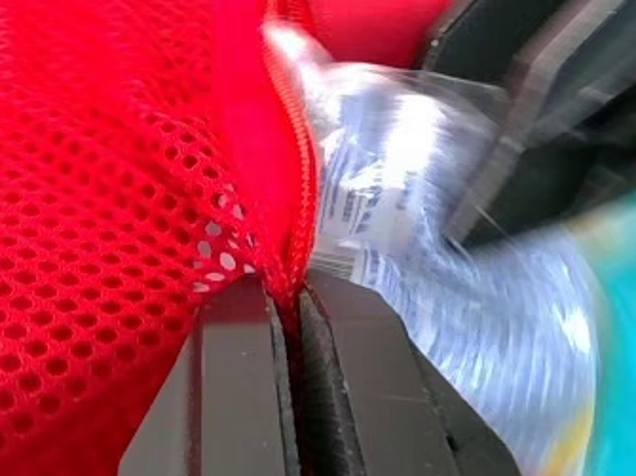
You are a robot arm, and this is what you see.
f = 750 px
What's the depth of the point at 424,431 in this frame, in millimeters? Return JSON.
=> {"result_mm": 65}
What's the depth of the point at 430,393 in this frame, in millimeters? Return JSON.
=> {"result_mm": 69}
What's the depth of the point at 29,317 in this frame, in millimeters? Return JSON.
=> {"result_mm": 97}
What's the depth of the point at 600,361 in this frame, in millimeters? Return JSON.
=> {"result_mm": 125}
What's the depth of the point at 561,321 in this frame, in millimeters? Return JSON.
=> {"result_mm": 119}
